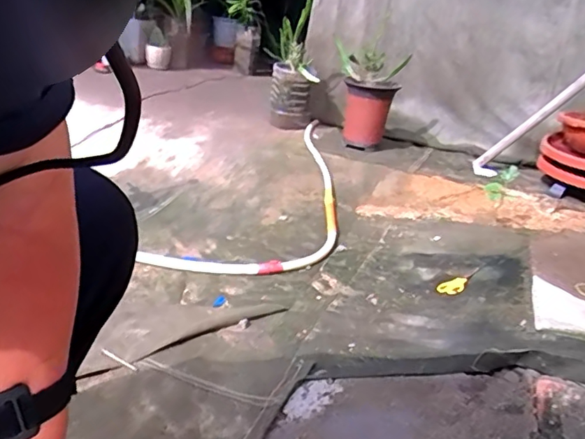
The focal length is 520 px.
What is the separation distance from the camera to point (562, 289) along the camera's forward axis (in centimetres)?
89.6

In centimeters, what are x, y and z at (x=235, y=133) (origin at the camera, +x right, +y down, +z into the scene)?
(-20.6, -30.7, 184.7)

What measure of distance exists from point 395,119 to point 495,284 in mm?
1098

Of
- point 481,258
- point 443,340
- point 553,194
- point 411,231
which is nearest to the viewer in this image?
point 443,340

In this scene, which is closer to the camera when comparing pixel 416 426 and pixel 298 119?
pixel 416 426

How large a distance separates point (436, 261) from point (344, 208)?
355mm

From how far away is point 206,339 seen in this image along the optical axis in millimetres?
919

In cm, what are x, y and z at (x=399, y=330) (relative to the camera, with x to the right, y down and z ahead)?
(18.9, 19.7, 93.9)

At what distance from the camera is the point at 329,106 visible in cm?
205.7

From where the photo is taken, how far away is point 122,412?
2.504ft

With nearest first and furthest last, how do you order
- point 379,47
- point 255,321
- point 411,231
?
point 255,321, point 411,231, point 379,47

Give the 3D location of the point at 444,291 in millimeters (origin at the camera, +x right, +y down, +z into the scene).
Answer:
(299, 141, 1046)

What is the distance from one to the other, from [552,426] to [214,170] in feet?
4.120

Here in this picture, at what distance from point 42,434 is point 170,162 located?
1400mm

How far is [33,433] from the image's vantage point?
31.5 centimetres

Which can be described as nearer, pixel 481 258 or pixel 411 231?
pixel 481 258

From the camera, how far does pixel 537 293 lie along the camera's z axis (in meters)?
0.936

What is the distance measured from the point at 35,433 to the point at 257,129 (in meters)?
1.663

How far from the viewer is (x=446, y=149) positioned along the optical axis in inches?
69.48

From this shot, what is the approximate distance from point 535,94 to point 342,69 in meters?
0.644

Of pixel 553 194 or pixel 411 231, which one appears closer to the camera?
pixel 411 231

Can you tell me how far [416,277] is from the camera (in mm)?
1125

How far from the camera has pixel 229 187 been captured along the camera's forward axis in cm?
158.8
